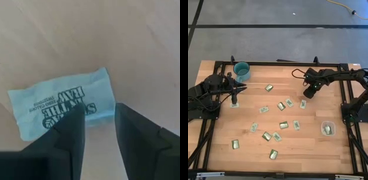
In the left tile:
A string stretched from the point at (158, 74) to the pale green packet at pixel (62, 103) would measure 5.7 cm.
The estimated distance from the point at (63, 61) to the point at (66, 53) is 0.5 cm.
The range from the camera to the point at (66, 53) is 10.5 cm.
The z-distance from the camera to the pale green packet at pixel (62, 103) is 10.8 cm.
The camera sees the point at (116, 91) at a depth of 11.0 cm.
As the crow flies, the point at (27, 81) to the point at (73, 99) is 2.8 cm.
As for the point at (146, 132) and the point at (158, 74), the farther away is the point at (158, 74).
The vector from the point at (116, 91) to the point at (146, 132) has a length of 4.2 cm.
